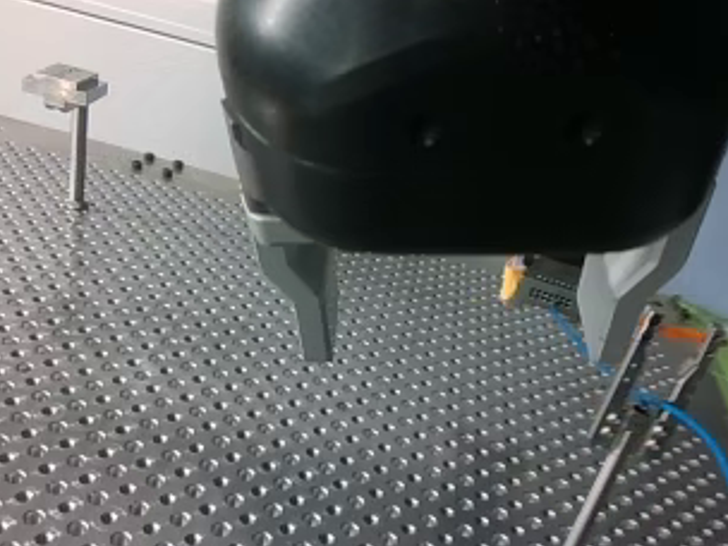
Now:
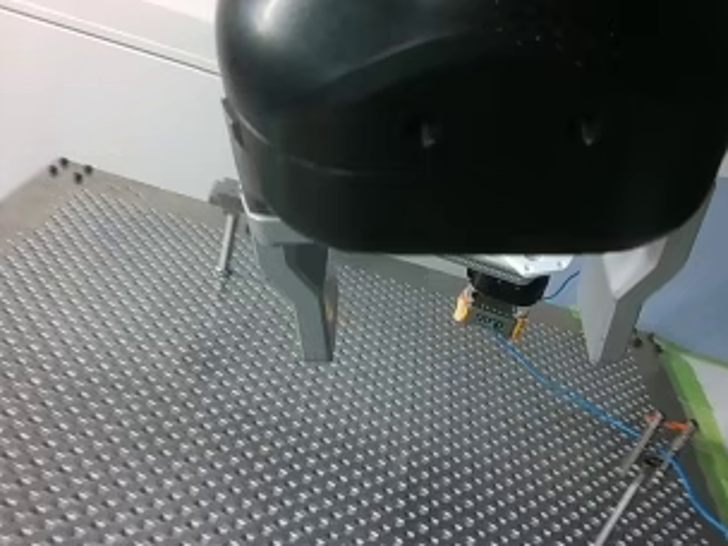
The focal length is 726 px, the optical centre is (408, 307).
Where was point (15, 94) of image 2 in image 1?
out of view
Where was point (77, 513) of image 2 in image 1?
out of view
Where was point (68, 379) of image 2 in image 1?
out of view
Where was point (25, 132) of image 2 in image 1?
out of view
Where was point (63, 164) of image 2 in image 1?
out of view
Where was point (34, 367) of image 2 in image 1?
out of view
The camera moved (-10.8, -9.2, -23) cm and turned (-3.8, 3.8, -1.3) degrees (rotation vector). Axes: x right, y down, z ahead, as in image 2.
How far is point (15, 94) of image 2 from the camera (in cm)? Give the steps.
Same point in image 1: out of view, so can't triangulate
Depth ≈ 132.1 cm
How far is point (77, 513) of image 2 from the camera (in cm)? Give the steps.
Same point in image 1: out of view, so can't triangulate
Depth ≈ 50.3 cm
